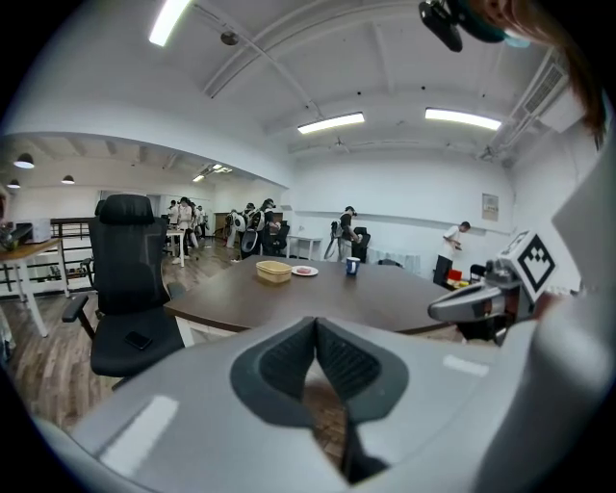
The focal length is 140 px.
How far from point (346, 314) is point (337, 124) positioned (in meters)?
2.94

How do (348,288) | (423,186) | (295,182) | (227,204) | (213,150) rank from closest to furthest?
(348,288) → (213,150) → (423,186) → (295,182) → (227,204)

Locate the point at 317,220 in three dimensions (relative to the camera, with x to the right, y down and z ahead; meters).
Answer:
(0.184, -0.737, 4.060)

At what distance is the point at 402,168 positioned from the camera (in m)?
2.85

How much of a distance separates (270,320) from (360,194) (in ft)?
11.86

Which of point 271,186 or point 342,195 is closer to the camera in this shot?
point 342,195

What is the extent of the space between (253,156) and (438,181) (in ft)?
14.16

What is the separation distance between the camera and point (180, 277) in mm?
2077

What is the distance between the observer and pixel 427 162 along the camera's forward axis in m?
2.55

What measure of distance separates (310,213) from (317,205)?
32.1 centimetres

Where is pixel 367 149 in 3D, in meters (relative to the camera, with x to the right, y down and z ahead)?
(1.452, -2.480, 3.203)

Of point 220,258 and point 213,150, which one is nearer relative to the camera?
point 213,150

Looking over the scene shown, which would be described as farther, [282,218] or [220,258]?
[282,218]

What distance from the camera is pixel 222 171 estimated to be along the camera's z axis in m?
4.67

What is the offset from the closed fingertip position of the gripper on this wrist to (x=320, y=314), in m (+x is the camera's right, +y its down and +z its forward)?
(0.021, 0.155, 0.308)

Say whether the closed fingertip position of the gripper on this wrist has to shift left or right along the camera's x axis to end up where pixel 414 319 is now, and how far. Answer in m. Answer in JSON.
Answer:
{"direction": "right", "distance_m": 0.332}

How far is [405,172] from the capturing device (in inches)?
111.61

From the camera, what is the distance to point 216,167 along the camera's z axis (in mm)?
4097

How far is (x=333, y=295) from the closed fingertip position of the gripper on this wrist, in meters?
0.48

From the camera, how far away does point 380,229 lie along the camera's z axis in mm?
3241

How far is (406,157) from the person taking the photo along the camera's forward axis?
9.107ft

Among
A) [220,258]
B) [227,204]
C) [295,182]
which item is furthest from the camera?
[227,204]

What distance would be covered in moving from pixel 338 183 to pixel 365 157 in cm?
97.5

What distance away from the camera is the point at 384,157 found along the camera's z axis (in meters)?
3.03

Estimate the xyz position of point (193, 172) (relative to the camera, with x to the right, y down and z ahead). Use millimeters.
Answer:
(-4799, -3019, 4666)

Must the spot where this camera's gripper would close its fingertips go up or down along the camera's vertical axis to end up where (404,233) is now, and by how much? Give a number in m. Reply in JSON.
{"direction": "up", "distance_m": 0.340}

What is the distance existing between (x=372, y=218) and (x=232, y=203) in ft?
17.95
